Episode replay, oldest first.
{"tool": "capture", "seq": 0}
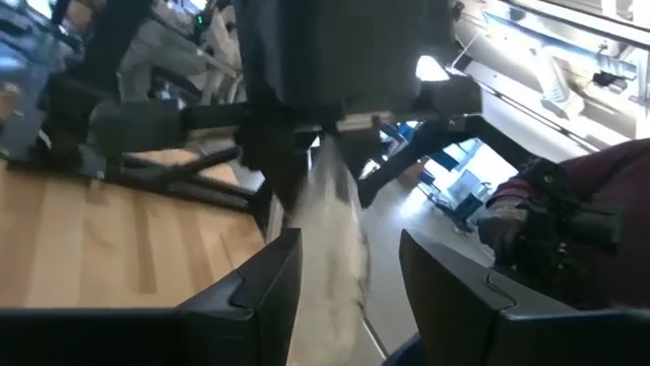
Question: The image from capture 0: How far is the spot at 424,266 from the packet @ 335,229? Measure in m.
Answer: 0.064 meters

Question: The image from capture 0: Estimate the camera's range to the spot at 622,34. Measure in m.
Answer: 2.058 meters

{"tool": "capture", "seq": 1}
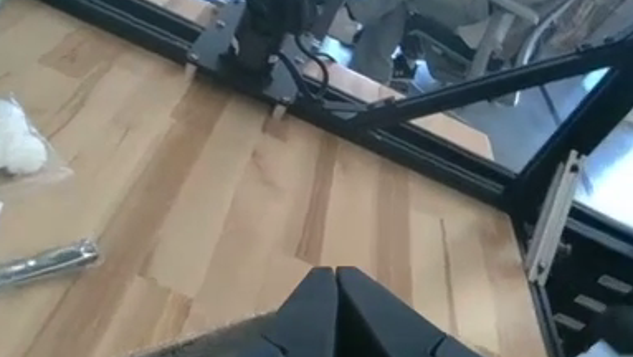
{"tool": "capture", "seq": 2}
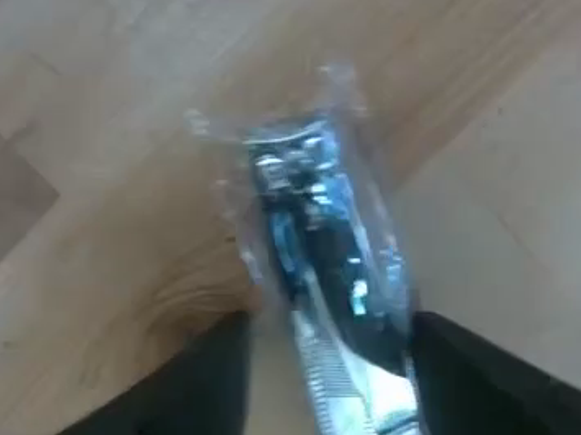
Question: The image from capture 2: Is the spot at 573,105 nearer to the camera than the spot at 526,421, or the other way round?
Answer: the spot at 526,421

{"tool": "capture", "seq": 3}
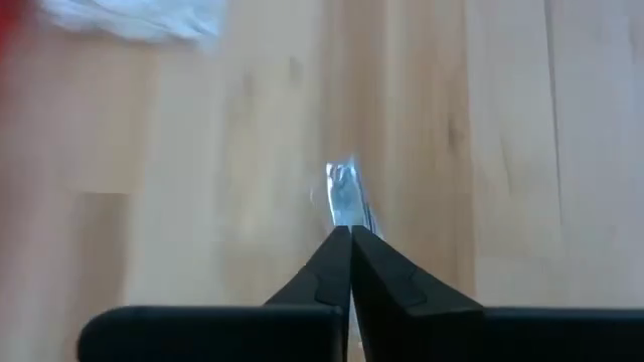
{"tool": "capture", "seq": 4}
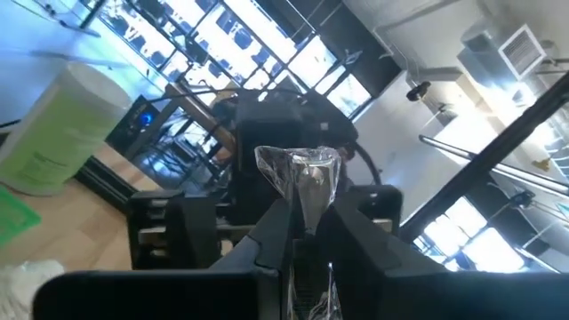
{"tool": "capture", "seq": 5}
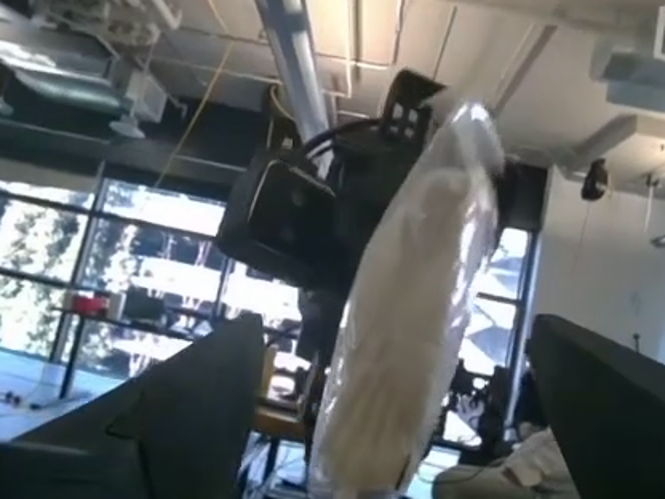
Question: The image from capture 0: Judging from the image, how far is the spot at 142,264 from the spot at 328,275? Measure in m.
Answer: 0.406 meters

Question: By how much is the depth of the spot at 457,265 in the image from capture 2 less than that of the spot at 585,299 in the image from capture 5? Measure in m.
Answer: 4.185 meters

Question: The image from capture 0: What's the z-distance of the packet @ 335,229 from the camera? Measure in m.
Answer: 0.147 meters

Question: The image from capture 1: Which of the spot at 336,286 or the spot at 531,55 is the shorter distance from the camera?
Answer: the spot at 336,286

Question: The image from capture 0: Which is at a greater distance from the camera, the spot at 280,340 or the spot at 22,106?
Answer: the spot at 22,106

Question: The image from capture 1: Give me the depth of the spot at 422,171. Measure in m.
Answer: 0.640 meters

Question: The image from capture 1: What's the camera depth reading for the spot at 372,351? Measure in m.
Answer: 0.074 meters

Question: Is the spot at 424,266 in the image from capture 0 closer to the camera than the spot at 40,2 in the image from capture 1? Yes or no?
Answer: yes

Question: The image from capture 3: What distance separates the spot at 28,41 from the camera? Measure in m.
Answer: 0.185 meters

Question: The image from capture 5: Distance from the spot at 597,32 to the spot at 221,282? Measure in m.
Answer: 3.387 meters

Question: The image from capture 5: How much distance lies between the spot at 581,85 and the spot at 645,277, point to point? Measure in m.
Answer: 1.835 meters

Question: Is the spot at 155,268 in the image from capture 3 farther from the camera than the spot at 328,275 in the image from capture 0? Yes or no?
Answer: yes

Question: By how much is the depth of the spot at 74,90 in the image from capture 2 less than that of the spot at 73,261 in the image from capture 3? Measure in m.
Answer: 0.068 meters

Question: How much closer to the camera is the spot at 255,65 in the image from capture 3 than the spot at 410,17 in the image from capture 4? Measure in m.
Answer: 3.129 meters

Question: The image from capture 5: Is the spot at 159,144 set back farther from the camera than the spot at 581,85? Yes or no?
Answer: yes

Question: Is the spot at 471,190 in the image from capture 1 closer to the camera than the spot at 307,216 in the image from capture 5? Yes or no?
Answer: no

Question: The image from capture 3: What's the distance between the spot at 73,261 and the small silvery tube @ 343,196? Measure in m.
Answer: 0.141 meters

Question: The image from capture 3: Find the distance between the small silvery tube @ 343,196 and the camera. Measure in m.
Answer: 0.164 meters

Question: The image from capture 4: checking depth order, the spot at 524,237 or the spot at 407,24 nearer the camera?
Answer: the spot at 407,24

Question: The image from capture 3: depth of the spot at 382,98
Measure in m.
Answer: 0.172 meters

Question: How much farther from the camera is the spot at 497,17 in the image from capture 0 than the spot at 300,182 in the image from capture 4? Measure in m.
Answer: 3.539 meters

